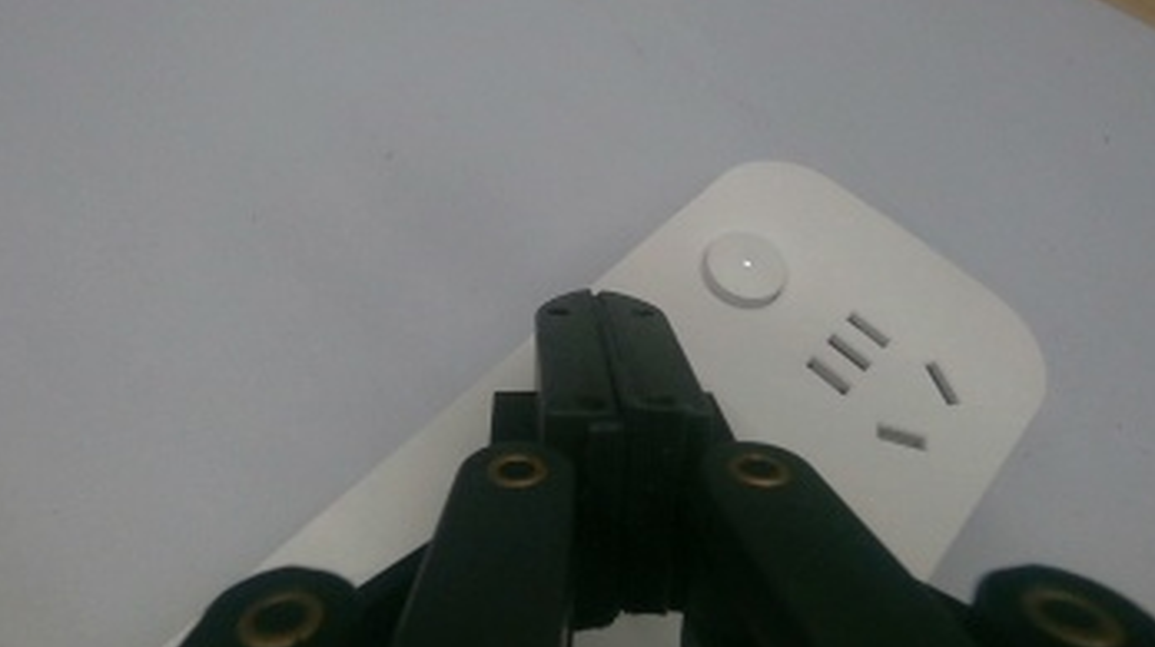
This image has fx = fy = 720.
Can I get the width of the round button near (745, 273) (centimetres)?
Maybe 1.5 centimeters.
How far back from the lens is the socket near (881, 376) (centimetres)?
12.0 centimeters from the camera.
